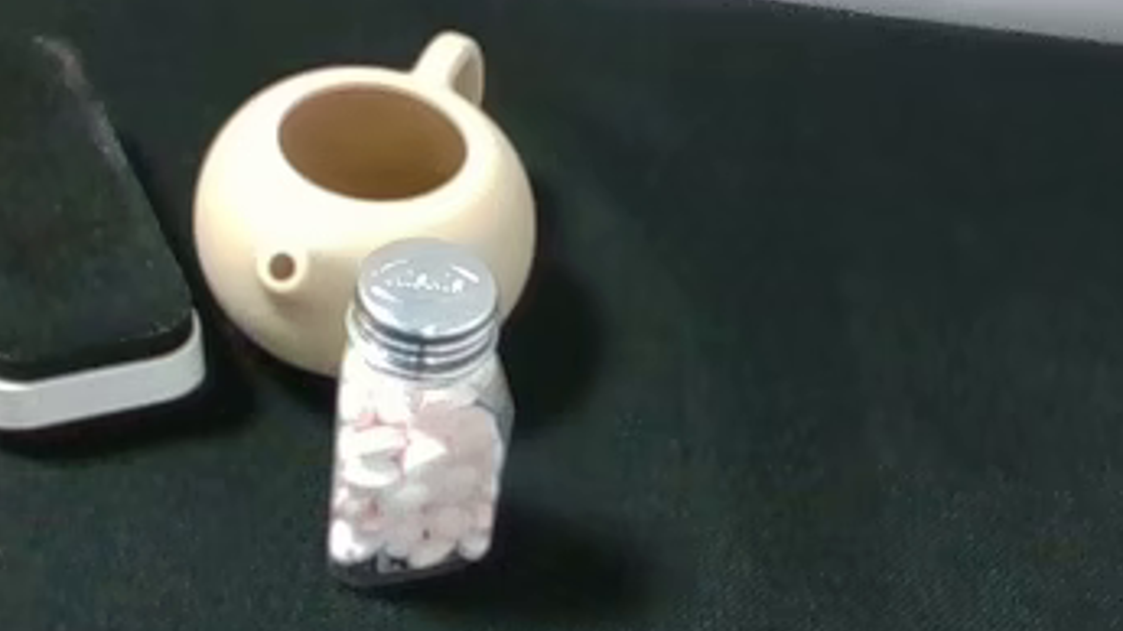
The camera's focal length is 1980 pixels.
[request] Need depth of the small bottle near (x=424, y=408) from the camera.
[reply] 43.5 cm.
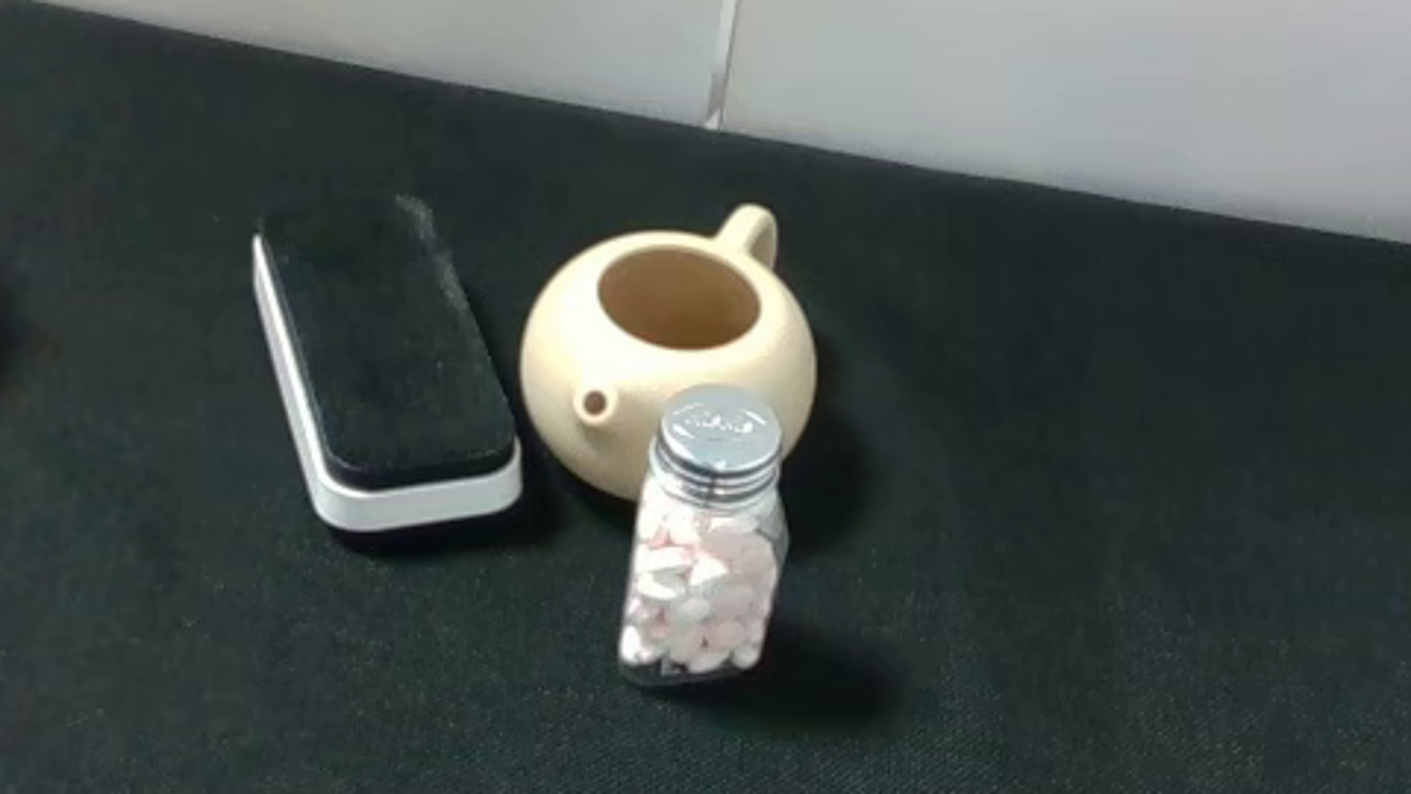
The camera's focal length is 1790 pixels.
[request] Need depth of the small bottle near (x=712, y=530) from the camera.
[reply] 44.7 cm.
